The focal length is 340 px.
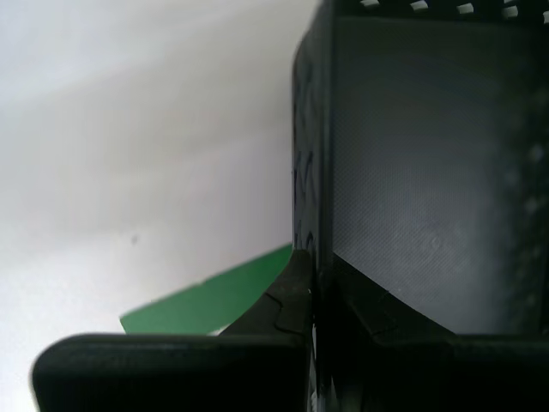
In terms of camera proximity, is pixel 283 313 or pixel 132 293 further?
pixel 132 293

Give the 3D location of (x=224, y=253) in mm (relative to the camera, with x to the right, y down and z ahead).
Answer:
(-27, 21, 158)

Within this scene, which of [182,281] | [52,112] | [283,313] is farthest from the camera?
[182,281]

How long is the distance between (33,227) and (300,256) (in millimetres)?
115

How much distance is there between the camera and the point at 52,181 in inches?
5.31

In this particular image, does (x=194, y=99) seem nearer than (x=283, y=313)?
No

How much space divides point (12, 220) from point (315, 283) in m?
0.129

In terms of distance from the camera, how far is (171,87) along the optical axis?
0.145m

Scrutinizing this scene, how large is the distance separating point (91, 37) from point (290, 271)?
0.404 feet

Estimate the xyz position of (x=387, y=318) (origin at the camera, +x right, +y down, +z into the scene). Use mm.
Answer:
(20, 20, 62)

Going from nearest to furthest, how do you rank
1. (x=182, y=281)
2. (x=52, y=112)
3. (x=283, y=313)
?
(x=283, y=313), (x=52, y=112), (x=182, y=281)

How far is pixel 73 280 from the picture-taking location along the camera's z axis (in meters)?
0.146

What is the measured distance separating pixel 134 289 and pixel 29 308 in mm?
43

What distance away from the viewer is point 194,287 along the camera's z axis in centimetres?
15.6

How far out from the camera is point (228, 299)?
0.522 ft

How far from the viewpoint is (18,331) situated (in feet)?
0.474

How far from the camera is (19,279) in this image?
0.140m

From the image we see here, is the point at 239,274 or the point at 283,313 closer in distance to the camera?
the point at 283,313

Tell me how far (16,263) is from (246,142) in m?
0.110

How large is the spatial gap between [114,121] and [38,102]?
28 millimetres

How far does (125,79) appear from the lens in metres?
0.138

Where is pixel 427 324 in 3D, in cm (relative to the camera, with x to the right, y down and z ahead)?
(2.6, 2.1, 6.0)

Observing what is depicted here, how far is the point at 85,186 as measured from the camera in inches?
5.44
